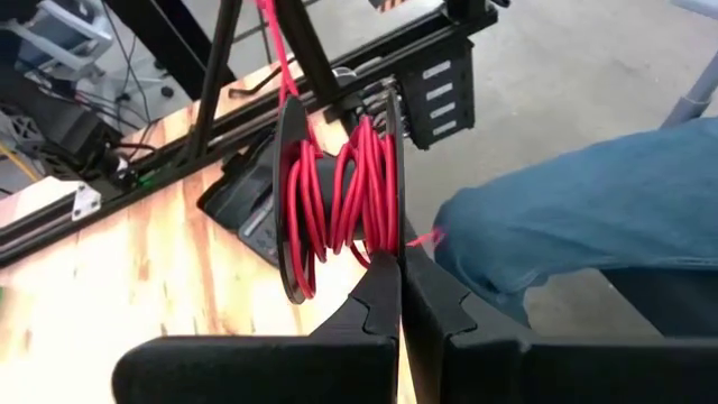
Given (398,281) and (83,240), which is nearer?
(398,281)

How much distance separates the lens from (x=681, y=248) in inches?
16.57

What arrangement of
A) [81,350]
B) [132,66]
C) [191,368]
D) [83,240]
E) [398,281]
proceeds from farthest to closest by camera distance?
[132,66] → [83,240] → [81,350] → [398,281] → [191,368]

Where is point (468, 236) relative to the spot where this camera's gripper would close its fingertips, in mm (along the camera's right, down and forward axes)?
(129, 21, 365)

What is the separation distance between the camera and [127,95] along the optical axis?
234.6 cm

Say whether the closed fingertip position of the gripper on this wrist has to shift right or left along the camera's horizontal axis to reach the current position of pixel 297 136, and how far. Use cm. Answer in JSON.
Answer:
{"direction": "left", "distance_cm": 3.2}

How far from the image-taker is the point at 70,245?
57.4 cm

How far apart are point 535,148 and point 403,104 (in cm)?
90.8

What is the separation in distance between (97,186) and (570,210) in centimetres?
67.0

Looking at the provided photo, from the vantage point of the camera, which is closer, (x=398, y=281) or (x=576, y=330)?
(x=398, y=281)

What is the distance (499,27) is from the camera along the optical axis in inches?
68.35

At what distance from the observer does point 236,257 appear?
0.47 meters

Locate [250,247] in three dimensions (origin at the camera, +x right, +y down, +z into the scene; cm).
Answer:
(-13.8, 5.2, 45.2)

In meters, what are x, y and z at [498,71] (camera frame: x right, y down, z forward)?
(0.599, -0.588, 1.586)

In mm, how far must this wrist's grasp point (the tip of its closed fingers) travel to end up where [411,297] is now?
29

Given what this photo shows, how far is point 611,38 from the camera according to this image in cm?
149.7

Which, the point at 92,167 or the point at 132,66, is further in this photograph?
the point at 132,66

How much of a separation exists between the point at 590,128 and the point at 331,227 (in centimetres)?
148.3

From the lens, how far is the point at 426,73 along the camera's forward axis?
0.58 m

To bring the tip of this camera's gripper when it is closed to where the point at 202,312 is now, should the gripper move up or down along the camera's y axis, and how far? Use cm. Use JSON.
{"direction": "down", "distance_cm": 11.1}

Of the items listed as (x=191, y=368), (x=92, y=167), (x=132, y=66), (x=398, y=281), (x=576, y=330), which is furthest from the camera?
(x=132, y=66)

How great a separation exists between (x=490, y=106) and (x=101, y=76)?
2.33 metres

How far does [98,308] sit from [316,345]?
1.932ft

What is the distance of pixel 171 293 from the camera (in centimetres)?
46.7

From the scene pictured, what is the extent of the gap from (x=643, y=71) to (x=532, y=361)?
1.78 metres

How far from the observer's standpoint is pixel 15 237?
606 millimetres

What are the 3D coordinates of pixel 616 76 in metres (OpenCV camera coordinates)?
(0.982, -0.496, 1.388)
